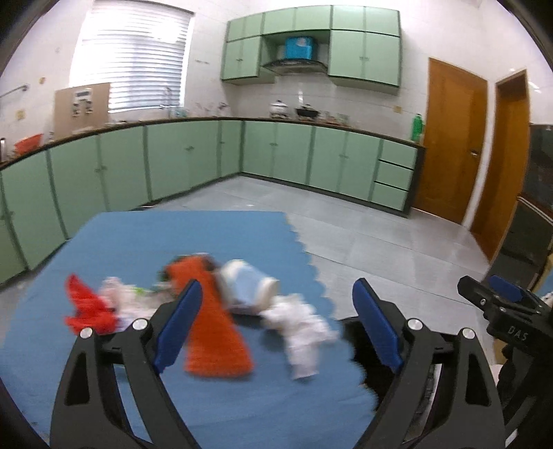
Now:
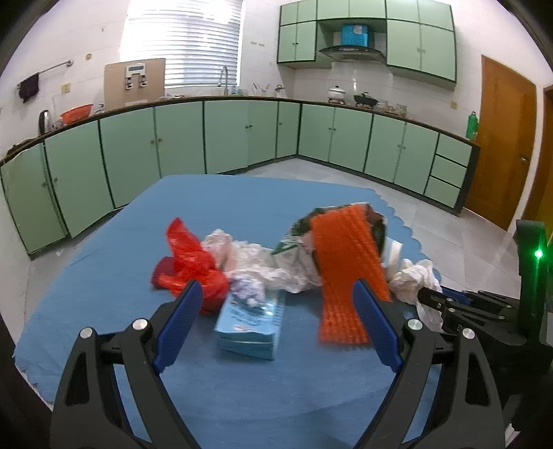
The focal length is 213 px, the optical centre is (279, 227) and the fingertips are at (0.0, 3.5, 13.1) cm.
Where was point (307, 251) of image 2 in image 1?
[170, 292]
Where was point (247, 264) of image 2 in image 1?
[128, 306]
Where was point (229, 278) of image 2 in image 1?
[116, 317]
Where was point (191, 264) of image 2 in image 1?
[85, 307]
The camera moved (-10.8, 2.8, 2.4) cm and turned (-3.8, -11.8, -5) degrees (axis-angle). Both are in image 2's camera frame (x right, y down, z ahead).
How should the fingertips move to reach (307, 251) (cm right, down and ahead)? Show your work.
Match in image 1: (170, 292)
Lens distortion: too large to triangulate
Depth ≈ 21.2 cm
Right of the camera = (x − centre x) × depth ÷ focal length = (307 − 279) × 21.2 ÷ 213 = 2.8 cm
Down from the camera = (y − centre y) × depth ÷ focal length = (251 − 227) × 21.2 ÷ 213 = 2.4 cm
From the fingertips = (right, down, depth) − fingertips = (2.8, 2.4, 21.2) − (0.0, 3.5, 13.1) = (2.8, -1.1, 8.1) cm
Would the fingertips close on that exact spot? no
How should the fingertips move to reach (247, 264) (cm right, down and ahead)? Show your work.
Match in image 1: (128, 306)
Lens distortion: too large to triangulate
Depth ≈ 20.1 cm
Right of the camera = (x − centre x) × depth ÷ focal length = (247 − 279) × 20.1 ÷ 213 = -3.0 cm
Down from the camera = (y − centre y) × depth ÷ focal length = (264 − 227) × 20.1 ÷ 213 = 3.5 cm
From the fingertips = (right, down, depth) − fingertips = (-3.0, 3.5, 20.1) − (0.0, 3.5, 13.1) = (-3.0, 0.0, 7.0) cm
Would the fingertips close on that exact spot? no
